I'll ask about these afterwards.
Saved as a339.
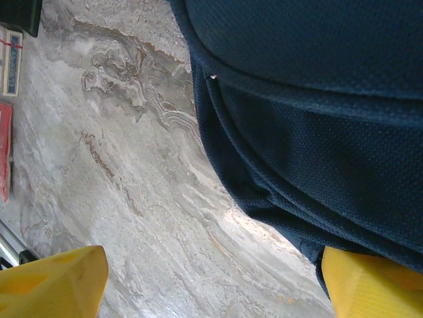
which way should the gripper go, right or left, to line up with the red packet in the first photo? left
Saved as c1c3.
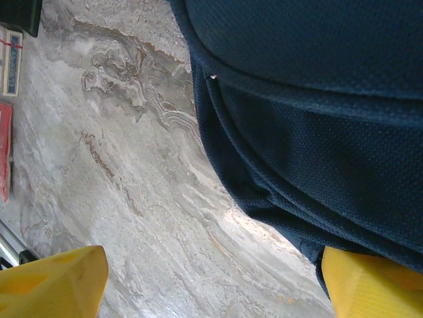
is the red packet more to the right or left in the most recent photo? left
